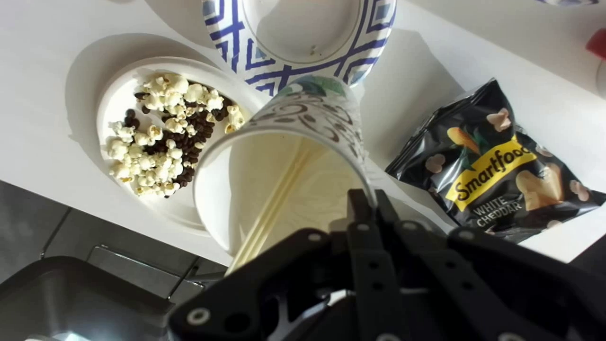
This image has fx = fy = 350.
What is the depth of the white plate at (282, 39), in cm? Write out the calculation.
Actual span ≈ 13.5 cm
Edges: (217, 47), (383, 47)
Span in the image = 383 - 217 = 166 px
Depth = focal length × actual span / span in the image = 350 × 13.5 / 166 = 28.5 cm
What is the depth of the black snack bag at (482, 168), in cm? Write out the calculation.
Actual span ≈ 14.9 cm
Edges: (430, 115), (541, 230)
Span in the image = √((541 - 430)² + (230 - 115)²) = 160 px
Depth = focal length × actual span / span in the image = 350 × 14.9 / 160 = 32.6 cm
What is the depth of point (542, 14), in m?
0.266
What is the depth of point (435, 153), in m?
0.318
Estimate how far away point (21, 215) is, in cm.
174.1
